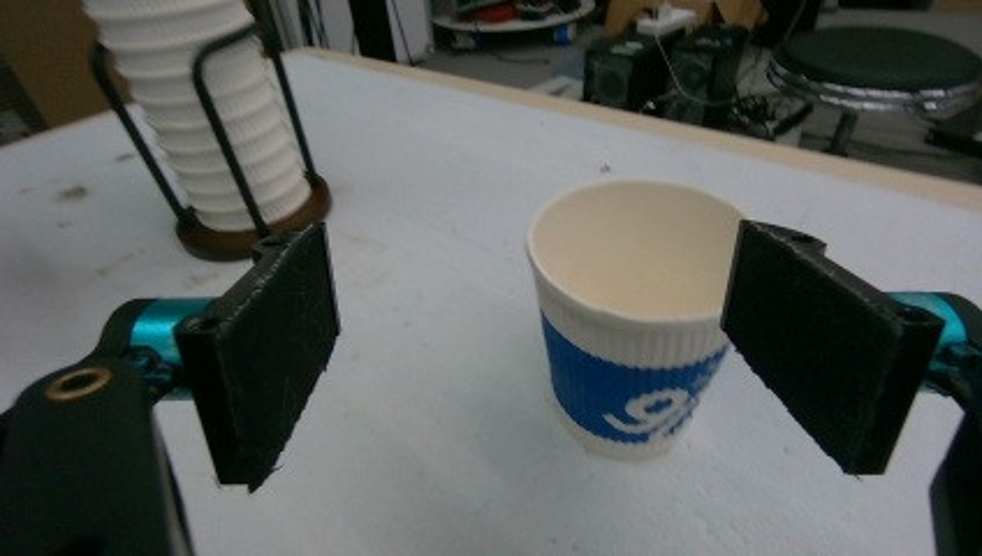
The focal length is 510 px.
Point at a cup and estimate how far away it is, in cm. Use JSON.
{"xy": [633, 239], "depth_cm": 19.9}
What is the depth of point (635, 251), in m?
0.201
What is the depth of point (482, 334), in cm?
26.3
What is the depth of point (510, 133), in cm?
44.8
